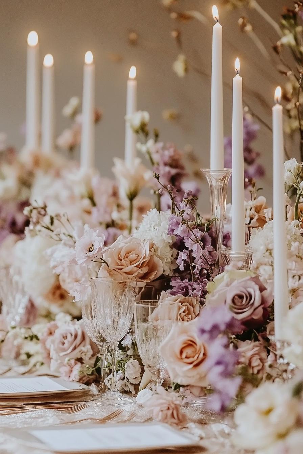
In terms of distance to the camera, which is greater: the paper place card at <112, 437> or the fluted glass candlestick at <218, 198>? fluted glass candlestick
Depth estimate for the crystal wine glass at <112, 313>, please. Report lengths in m. A rough figure will do. Leave out the unit. 1.2
What's the z-distance of the surface at <218, 155> from the camera? Report lengths in m. A rough figure will do. Leave out the unit. 1.3
i need the depth for the surface at <27, 279>
Report lengths in m. A rough figure will do. Leave out the unit. 1.6
Camera-to-surface at <114, 380> range? Report lengths in m. A rough figure will do. Leave out the unit. 1.3
So how far away from us is the surface at <189, 329> in this picture? Report lengths in m. A rough figure will do. Leave out the unit. 1.1
